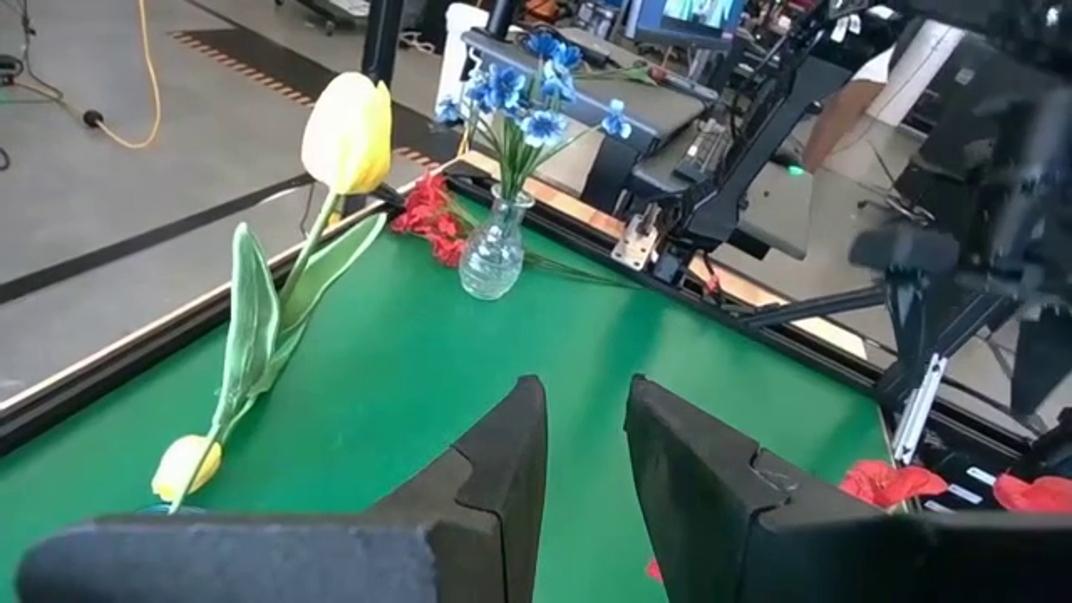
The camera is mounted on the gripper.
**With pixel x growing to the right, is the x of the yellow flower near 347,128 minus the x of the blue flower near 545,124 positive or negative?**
Negative

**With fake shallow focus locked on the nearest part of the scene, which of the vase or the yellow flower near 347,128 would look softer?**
The vase

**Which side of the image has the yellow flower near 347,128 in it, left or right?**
Left

